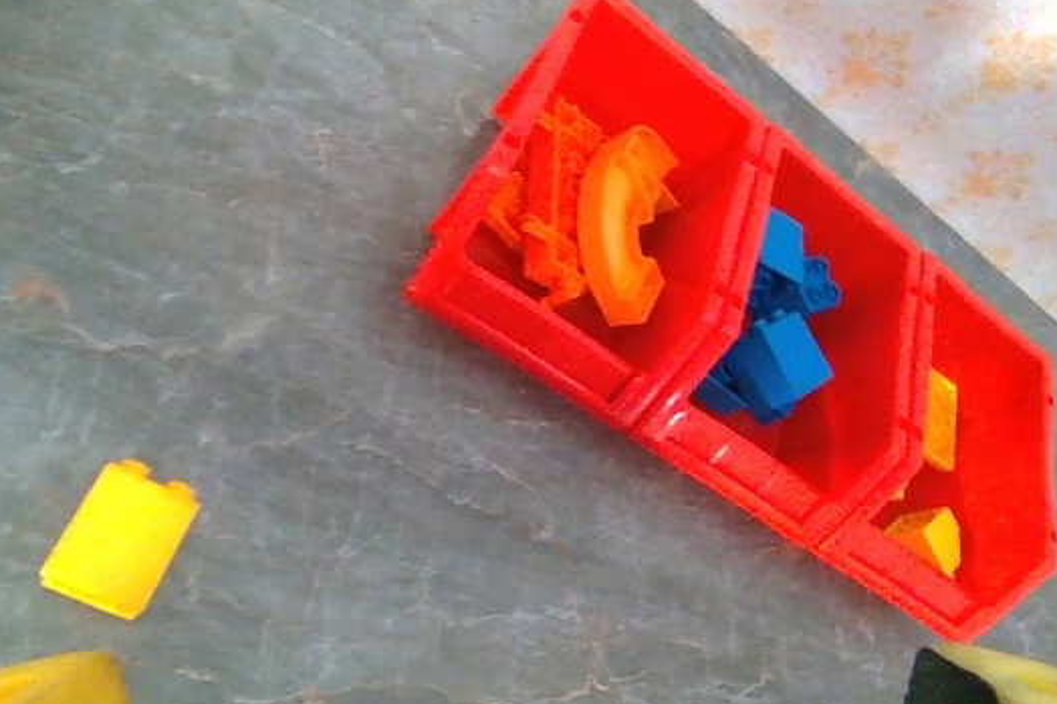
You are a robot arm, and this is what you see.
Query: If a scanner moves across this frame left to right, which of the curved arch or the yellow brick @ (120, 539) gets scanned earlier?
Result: the yellow brick
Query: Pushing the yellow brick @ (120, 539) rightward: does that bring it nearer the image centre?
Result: yes
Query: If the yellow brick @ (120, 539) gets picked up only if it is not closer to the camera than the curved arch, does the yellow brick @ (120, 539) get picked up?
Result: no
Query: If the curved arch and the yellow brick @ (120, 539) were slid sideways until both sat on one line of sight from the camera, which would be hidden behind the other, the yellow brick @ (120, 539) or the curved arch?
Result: the curved arch
